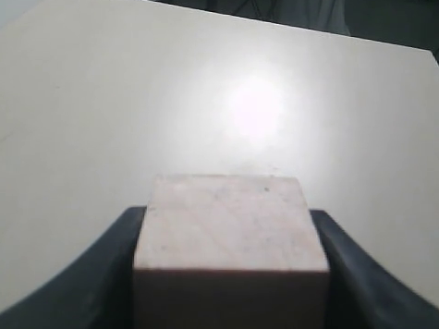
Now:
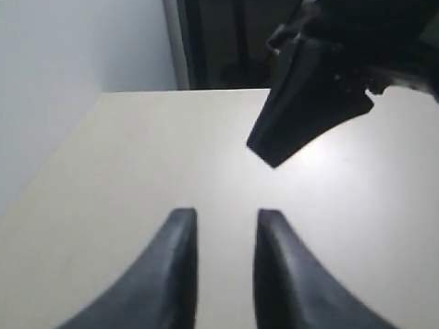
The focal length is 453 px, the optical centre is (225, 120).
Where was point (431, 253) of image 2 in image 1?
[408, 198]
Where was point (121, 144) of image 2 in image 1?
[81, 40]
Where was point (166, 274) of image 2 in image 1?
on the gripper
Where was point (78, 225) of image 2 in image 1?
[20, 108]
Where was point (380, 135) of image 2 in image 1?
[362, 83]
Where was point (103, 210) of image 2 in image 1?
[52, 99]
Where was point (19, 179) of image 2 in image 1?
out of view
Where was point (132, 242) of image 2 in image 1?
[84, 136]
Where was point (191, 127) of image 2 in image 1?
[163, 39]
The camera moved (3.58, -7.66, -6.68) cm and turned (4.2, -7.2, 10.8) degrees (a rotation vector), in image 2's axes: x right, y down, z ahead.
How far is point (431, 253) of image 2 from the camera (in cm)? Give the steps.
In image 1: (408, 198)
Lens distortion: small
Without the rotation = (408, 198) rotated by (-4.2, 7.2, -10.8) degrees = (497, 194)
Shift in x = 497 − 431 = 66 px
Pixels from centre = 497 − 225 = 272 px
Depth = (focal length × move right − pixels from centre × move ahead) ÷ shift = (453 × 3.58 − 272 × (-6.68)) ÷ 66 = (1621.74 − (-1816.96)) ÷ 66 = 3438.7 ÷ 66 = 52.1 cm
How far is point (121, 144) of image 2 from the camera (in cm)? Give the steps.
In image 1: (81, 40)
Lens distortion: small
Without the rotation = (81, 40) rotated by (-4.2, 7.2, -10.8) degrees = (133, 98)
Shift in y = 98 − 144 = -46 px
Pixels from centre = 98 − 120 = -22 px
Depth = (focal length × move down − pixels from centre × move ahead) ÷ shift = (453 × (-7.66) − (-22) × (-6.68)) ÷ (-46) = (-3469.98 − 146.96) ÷ (-46) = -3616.94 ÷ (-46) = 78.6 cm
